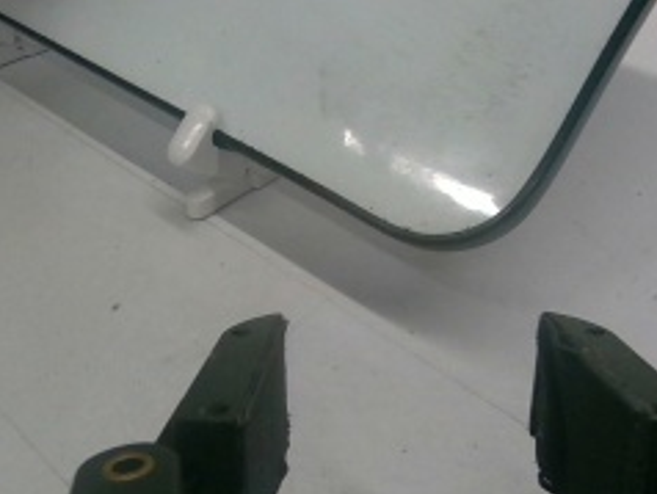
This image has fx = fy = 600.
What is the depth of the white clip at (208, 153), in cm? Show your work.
Physical size ≈ 3.5 cm
Opposite edges: (187, 114), (233, 199)
Apparent size = √((233 - 187)² + (199 - 114)²) = 97 px
Depth = focal length · physical size / apparent size = 600 · 3.5 / 97 = 21.6 cm
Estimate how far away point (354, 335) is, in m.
0.188
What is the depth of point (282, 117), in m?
0.193
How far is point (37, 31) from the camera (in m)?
0.253
